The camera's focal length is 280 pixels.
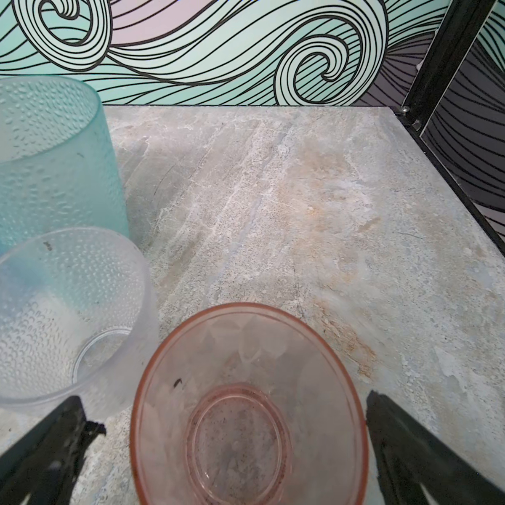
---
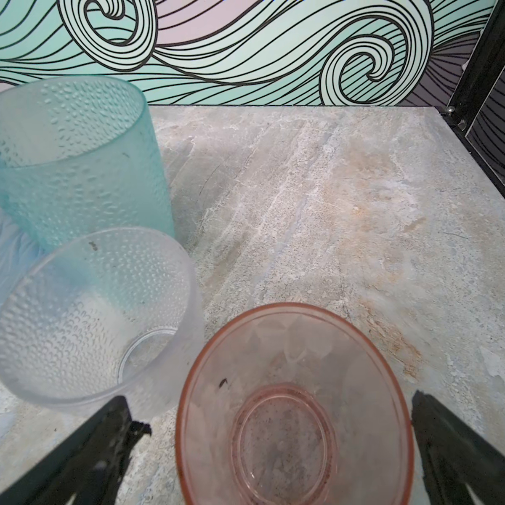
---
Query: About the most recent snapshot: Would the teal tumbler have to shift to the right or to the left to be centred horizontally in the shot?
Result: Right
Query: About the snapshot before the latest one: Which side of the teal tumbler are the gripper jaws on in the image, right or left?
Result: Right
